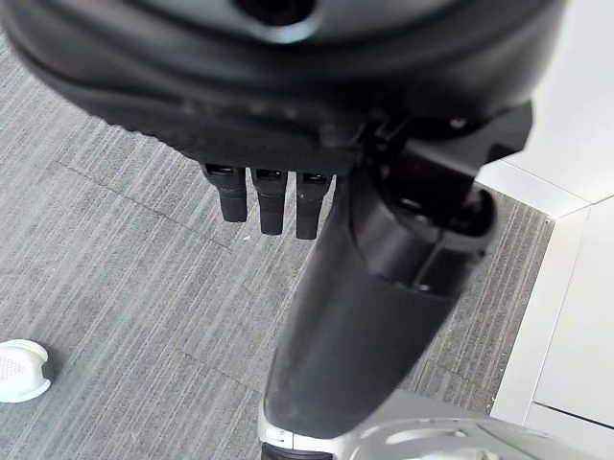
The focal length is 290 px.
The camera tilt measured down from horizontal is 77 deg.
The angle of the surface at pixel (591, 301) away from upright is 4 deg.
